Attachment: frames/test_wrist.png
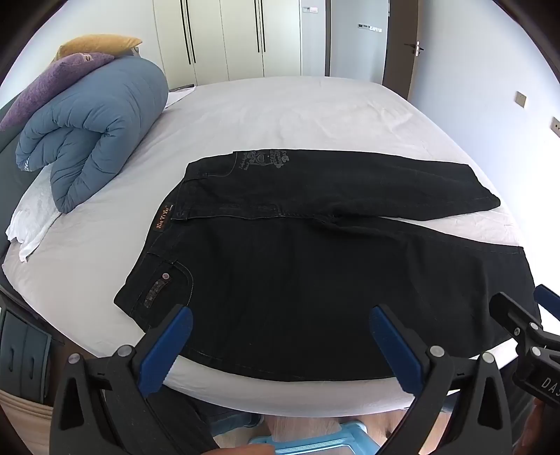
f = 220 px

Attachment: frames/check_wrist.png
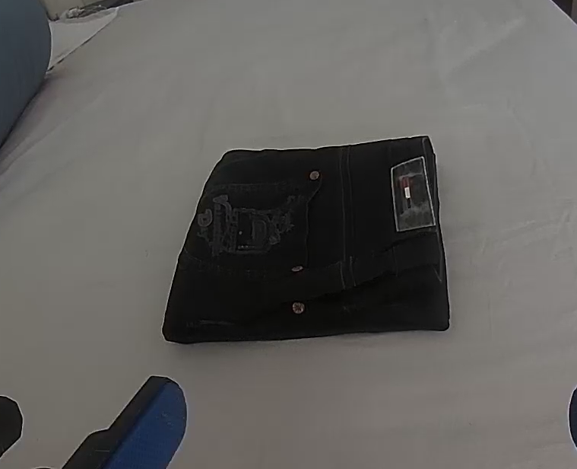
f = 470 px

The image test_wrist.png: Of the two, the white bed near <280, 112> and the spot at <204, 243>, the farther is the white bed near <280, 112>.
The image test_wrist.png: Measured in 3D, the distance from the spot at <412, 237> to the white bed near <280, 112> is 57.0 cm.
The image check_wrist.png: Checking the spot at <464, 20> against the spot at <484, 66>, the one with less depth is the spot at <484, 66>.
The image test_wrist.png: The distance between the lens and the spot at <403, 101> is 76.1 cm.
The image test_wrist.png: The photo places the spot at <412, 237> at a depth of 27.3 cm.
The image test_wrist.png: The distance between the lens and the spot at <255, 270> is 25.9 cm.
